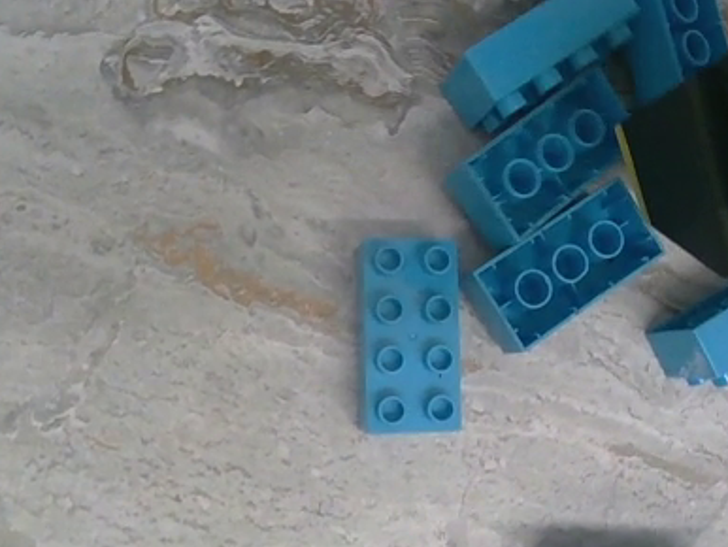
Determine the physical width of the flat brick. -> 3.3 cm
Give me the longest visible dimension of the flat brick. -> 6.3 cm
